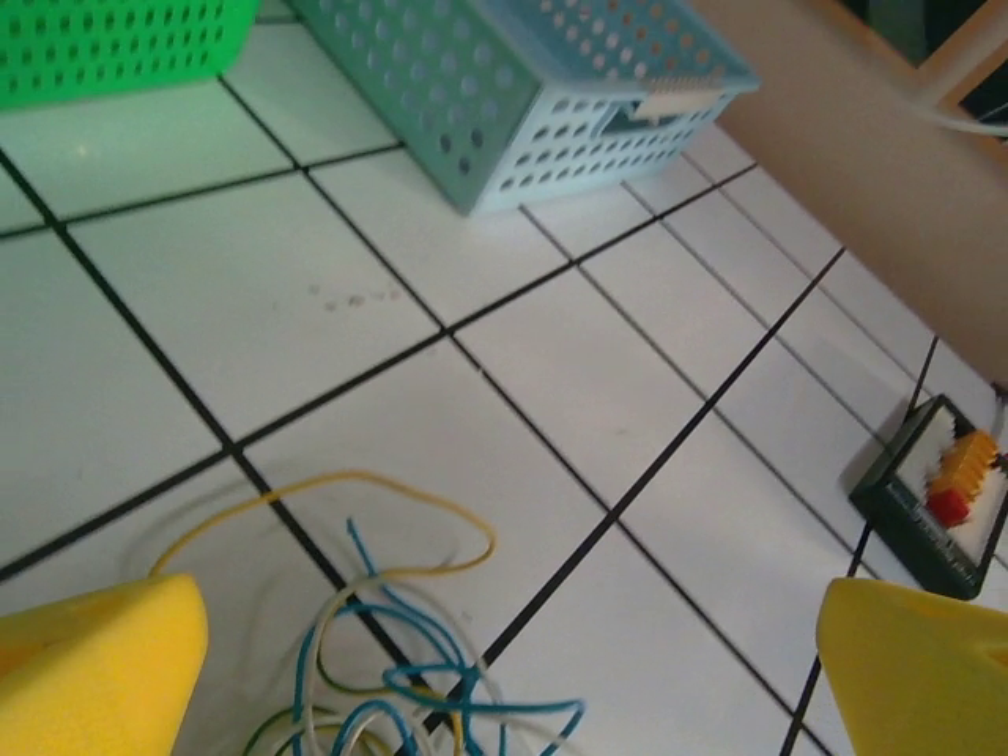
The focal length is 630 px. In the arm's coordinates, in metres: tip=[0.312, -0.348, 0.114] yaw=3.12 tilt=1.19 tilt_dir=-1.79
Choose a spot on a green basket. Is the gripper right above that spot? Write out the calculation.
Green basket: at (65, 48)
Where the gripper would land: (347, 720)
Offset right in the image ≈ -0.136 m
Offset up in the image ≈ 0.186 m
Image right, in the arm's axes = (cos(yaw), sin(yaw)) = (cos(3.12), sin(3.12)) = (-1.000, 0.022)
Image up, in the arm's axes = (-sin(yaw), cos(yaw)) = (-0.022, -1.000)
Move = offset right × image right + offset up × image up = -0.136 × (-1.000, 0.022) + 0.186 × (-0.022, -1.000) = (0.132, -0.189) m
Target = tip + move = (0.312, -0.348) + (0.132, -0.189) = (0.444, -0.537) m
Distance to move = √(0.132² + (-0.189)²) = 0.231 m
Lined up (within 0.02 m)? 0.231 ≥ 0.02, so no
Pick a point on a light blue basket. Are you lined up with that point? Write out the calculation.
Light blue basket: at (523, 101)
Where the gripper would land: (347, 720)
Offset right in the image ≈ 0.019 m
Offset up in the image ≈ 0.212 m
Image right, in the arm's axes = (cos(yaw), sin(yaw)) = (cos(3.12), sin(3.12)) = (-1.000, 0.022)
Image up, in the arm's axes = (-sin(yaw), cos(yaw)) = (-0.022, -1.000)
Move = offset right × image right + offset up × image up = 0.019 × (-1.000, 0.022) + 0.212 × (-0.022, -1.000) = (-0.024, -0.212) m
Target = tip + move = (0.312, -0.348) + (-0.024, -0.212) = (0.288, -0.560) m
Distance to move = √((-0.024)² + (-0.212)²) = 0.213 m
Lined up (within 0.02 m)? 0.213 ≥ 0.02, so no
